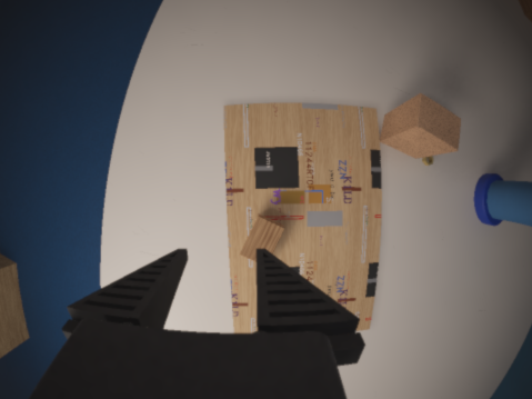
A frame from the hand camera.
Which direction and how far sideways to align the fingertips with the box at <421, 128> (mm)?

Something like 187 mm to the right.

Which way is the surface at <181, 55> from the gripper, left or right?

I'm going with left.

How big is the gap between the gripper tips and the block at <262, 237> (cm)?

Distance is 17.1 cm.

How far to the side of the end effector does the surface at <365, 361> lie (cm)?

Approximately 20.5 cm to the right.

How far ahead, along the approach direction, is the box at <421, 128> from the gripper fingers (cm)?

Roughly 11.5 cm ahead of the tips.

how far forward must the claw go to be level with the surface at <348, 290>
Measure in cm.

Something like 15.7 cm.

